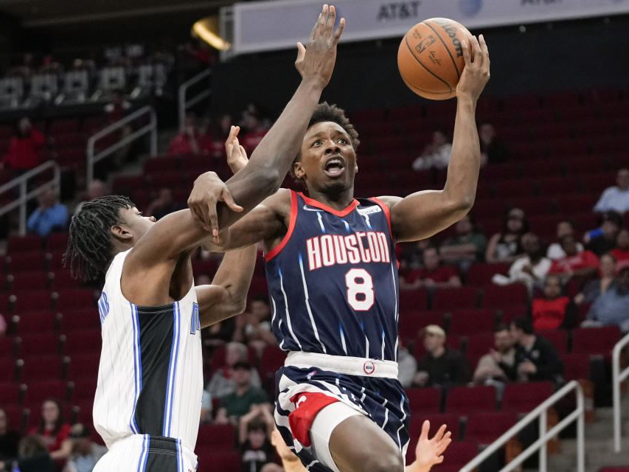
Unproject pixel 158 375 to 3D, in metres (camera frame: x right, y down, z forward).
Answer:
(-0.54, 0.48, 3.93)

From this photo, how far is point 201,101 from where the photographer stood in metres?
20.1

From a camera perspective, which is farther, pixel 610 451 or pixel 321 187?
pixel 610 451

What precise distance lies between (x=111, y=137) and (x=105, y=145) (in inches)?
6.9

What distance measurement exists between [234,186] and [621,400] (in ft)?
25.1

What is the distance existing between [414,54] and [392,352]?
1.32 m

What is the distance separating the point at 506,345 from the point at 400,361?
107 cm

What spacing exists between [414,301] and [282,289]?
740cm

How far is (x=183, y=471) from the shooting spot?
384 cm

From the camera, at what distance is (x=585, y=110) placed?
50.7ft

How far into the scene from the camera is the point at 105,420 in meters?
3.93

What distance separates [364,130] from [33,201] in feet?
17.6

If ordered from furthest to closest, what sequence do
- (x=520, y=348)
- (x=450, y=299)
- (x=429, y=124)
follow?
(x=429, y=124) → (x=450, y=299) → (x=520, y=348)

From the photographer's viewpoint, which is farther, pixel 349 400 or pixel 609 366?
pixel 609 366

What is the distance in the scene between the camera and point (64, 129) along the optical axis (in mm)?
19642

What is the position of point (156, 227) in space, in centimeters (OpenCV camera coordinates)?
(-53, -3, 379)

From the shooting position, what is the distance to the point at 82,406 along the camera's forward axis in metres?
12.0

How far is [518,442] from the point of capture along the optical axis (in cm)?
962

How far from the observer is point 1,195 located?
18.0 metres

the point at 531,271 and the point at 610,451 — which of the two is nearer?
the point at 610,451

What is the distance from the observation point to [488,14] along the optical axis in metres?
16.3

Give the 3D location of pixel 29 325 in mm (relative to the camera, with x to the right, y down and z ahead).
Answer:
(-3521, 1108, 14002)

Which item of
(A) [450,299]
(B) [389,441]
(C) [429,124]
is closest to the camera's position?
(B) [389,441]
